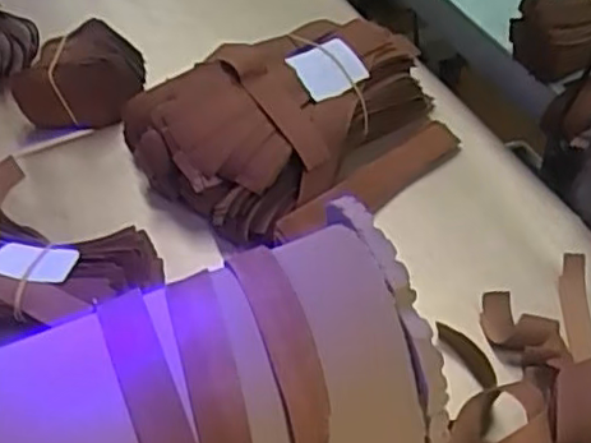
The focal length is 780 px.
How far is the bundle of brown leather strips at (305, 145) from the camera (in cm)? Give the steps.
Opposite edges: (145, 179), (417, 50)
True size ≈ 19.8 cm
Size in the image = √((417 − 145)² + (179 − 50)²) = 301 px
Depth = focal length × true size / size in the image = 780 × 19.8 / 301 = 51.3 cm
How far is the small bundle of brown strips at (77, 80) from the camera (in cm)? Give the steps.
Opposite edges: (122, 36), (36, 128)
True size ≈ 9.3 cm
Size in the image = √((122 − 36)² + (128 − 36)²) = 126 px
Depth = focal length × true size / size in the image = 780 × 9.3 / 126 = 57.6 cm
